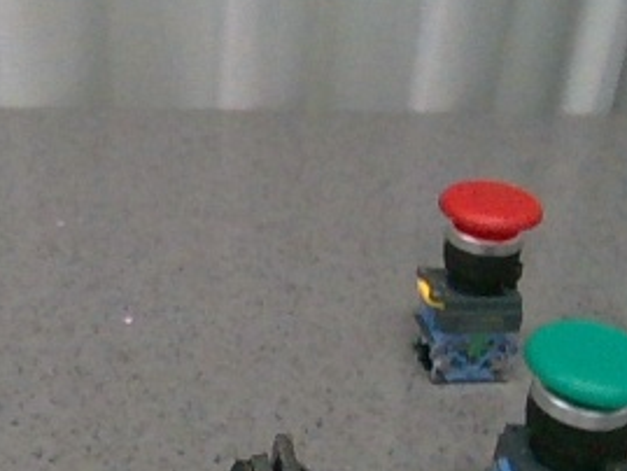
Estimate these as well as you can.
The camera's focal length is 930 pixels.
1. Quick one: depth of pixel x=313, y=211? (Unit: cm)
Its depth is about 52.9 centimetres.
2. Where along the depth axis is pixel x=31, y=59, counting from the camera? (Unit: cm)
Approximately 64.2 centimetres.
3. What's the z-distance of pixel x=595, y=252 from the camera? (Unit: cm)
Around 50.7 centimetres.
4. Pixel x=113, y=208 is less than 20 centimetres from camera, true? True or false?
False.
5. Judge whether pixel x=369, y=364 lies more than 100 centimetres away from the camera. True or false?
False.
